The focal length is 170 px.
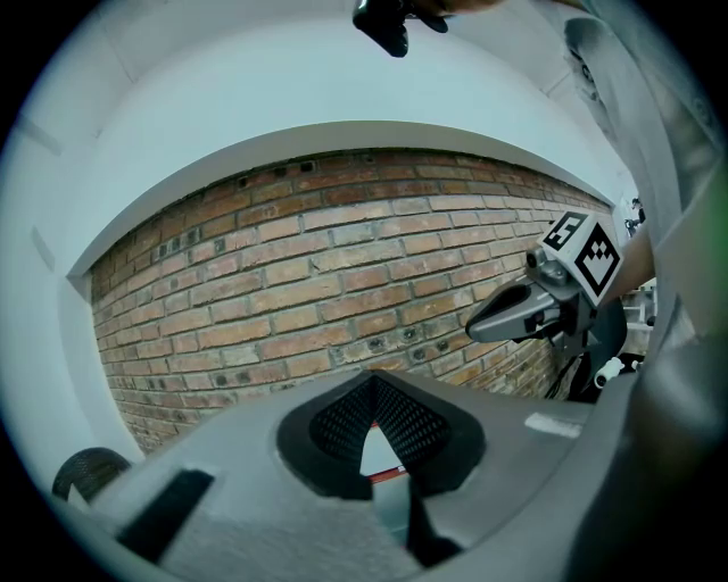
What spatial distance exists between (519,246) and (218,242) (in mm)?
994

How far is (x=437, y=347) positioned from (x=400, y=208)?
1.322 ft

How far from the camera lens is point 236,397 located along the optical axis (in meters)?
0.356

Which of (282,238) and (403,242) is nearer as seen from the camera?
(282,238)

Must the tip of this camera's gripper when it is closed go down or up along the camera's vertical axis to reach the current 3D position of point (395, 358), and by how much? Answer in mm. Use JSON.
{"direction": "down", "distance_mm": 130}

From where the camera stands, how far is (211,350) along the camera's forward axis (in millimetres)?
353

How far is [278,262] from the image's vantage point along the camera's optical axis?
395mm

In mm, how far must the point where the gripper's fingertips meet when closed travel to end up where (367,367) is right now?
341

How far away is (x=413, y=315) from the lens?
1.446 feet

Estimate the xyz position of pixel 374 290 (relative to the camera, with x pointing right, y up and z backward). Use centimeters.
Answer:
(2.1, -0.3, -43.1)

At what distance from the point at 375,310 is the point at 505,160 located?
78.6 centimetres

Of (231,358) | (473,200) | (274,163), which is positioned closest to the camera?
(231,358)

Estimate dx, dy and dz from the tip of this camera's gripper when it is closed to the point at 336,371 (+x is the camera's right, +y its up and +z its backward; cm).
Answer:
(-8.5, -15.5, -29.6)

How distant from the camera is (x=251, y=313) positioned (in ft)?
1.243

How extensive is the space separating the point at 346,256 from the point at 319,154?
0.330 meters

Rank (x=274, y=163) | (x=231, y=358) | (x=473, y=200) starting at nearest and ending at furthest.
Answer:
1. (x=231, y=358)
2. (x=274, y=163)
3. (x=473, y=200)

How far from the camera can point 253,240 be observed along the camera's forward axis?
0.386m

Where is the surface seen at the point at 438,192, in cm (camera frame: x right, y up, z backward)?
(22.4, 30.1, -47.1)

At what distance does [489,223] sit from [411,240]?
0.322 metres

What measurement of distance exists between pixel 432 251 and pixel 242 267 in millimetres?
510

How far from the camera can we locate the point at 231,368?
1.183 ft

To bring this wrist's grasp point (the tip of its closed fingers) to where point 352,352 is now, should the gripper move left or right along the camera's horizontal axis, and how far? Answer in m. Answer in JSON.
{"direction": "left", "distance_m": 0.044}

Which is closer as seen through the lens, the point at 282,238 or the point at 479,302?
the point at 282,238

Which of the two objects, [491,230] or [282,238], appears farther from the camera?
[491,230]

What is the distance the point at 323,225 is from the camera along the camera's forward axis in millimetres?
416

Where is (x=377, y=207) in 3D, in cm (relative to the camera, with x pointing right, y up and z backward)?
(2.9, 22.3, -43.9)

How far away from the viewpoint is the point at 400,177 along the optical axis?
0.454 meters
